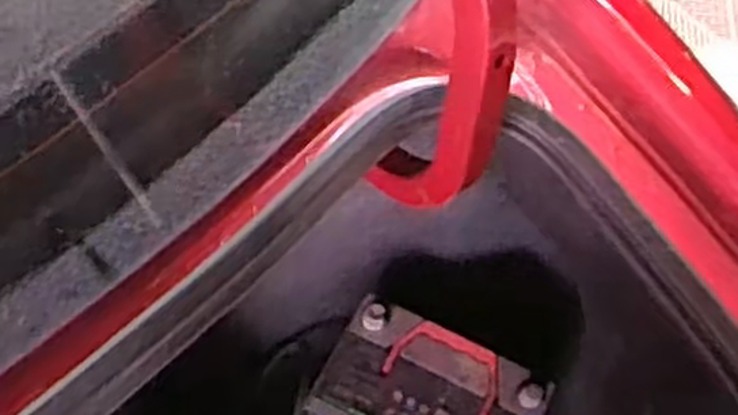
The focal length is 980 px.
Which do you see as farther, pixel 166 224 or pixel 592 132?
pixel 592 132

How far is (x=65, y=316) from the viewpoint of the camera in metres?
0.42

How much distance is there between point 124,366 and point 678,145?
328 millimetres

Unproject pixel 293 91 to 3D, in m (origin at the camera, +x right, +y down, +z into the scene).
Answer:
(-0.038, -0.058, 0.495)

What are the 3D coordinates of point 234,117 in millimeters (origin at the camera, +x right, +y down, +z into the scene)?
(-66, -44, 475)

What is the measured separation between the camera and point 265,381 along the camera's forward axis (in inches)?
42.82

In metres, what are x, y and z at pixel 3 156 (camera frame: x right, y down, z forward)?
(-0.158, -0.022, 0.415)

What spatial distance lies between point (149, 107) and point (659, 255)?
10.47 inches

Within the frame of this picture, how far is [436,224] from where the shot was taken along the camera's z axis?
2.974 feet

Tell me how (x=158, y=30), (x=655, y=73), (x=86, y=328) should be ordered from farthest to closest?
1. (x=655, y=73)
2. (x=158, y=30)
3. (x=86, y=328)

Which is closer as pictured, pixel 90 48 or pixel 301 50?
pixel 90 48

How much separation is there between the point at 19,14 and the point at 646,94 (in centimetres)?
33.7

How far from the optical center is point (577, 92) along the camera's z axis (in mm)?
577

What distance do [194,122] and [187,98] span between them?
12 millimetres

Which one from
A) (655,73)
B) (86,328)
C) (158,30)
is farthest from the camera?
(655,73)

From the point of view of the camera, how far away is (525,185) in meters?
0.66

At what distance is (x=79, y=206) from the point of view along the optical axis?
1.405ft

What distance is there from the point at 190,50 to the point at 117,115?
0.05m

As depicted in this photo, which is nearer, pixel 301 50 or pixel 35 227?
pixel 35 227

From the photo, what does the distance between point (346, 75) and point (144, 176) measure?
12.8 centimetres

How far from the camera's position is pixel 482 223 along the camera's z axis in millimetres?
886

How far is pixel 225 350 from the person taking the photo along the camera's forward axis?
1.08 meters

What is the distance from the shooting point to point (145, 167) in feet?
1.46
